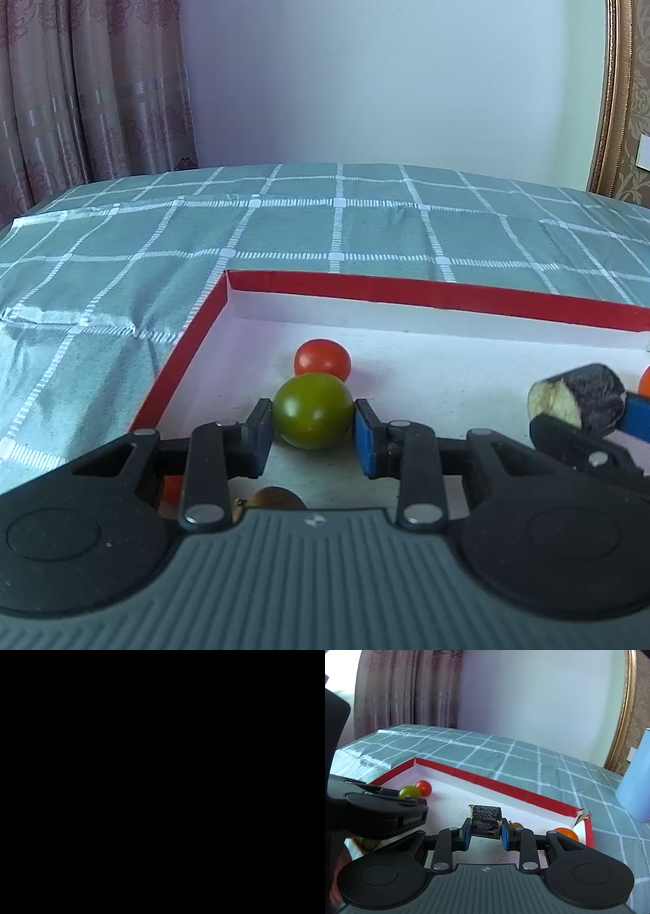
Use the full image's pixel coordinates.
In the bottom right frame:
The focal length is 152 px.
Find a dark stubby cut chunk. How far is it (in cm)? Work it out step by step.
Position in the image: (486, 821)
Edge pixels: (483, 837), (486, 805)
Size in pixels = √((486 − 483)² + (837 − 805)²) = 32 px
Real size ≈ 2.9 cm
Depth = focal length × real size / size in pixels = 152 × 2.9 / 32 = 13.8 cm
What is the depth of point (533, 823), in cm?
21.2
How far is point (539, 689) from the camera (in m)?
0.82
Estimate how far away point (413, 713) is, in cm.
88.3
